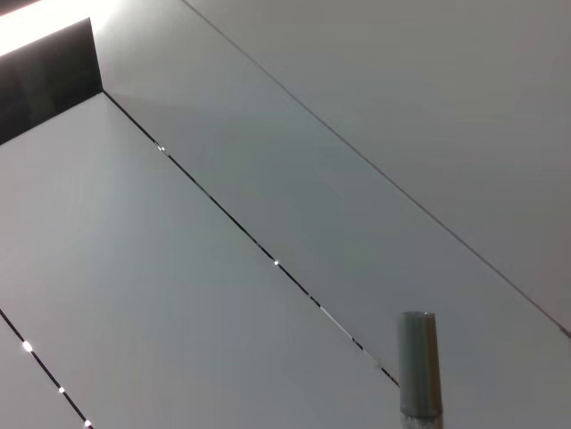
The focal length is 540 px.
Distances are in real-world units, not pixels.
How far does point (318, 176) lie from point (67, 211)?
1.719 ft

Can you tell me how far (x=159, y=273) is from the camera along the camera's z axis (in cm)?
95.9

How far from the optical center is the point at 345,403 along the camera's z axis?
34.76 inches

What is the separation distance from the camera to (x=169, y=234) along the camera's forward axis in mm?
1002

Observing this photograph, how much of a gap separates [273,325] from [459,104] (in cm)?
55.7

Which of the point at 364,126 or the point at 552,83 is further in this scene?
the point at 364,126

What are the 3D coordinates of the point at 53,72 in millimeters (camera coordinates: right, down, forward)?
(-1266, -762, 2908)

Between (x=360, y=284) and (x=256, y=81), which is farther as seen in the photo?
(x=360, y=284)

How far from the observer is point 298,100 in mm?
678

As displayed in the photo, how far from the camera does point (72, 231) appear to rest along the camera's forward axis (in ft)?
3.218

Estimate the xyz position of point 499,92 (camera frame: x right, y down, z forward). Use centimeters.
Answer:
(17.6, -10.5, 46.3)

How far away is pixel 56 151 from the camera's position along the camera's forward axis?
3.508 ft

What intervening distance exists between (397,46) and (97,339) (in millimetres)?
666

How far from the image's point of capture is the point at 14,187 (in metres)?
1.017

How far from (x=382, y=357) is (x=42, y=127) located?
799mm

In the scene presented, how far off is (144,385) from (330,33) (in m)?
0.608

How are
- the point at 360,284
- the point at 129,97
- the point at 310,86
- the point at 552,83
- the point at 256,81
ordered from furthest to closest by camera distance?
1. the point at 129,97
2. the point at 360,284
3. the point at 256,81
4. the point at 310,86
5. the point at 552,83

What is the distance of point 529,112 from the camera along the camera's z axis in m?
0.453

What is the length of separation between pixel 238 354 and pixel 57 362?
0.936 ft

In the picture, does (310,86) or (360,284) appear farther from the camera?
(360,284)

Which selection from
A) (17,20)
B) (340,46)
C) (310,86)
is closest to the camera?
(340,46)

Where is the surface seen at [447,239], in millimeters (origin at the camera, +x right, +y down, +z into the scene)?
(177, 26, 615)

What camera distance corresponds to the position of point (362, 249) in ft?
2.482
